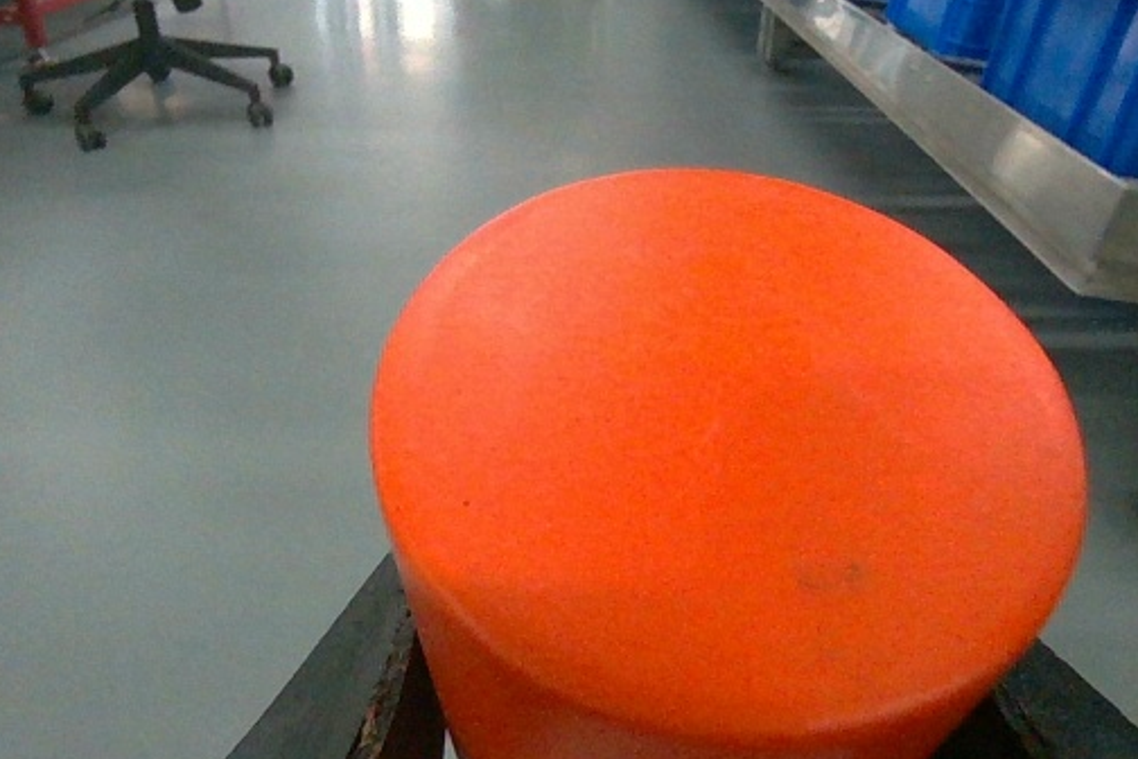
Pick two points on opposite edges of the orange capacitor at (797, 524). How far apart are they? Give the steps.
Actual size: about 4.8 cm
Edge pixels: (387, 524), (1084, 524)
Apparent size = 1084 - 387 = 697 px
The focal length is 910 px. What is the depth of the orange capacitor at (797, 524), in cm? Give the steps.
Distance = focal length * actual size / apparent size = 910 * 4.8 / 697 = 6.3 cm
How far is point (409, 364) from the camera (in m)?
0.065
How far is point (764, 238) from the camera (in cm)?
6.8
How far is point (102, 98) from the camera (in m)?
2.012
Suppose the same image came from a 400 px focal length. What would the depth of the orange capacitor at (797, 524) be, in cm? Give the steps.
Distance = focal length * actual size / apparent size = 400 * 4.8 / 697 = 2.8 cm
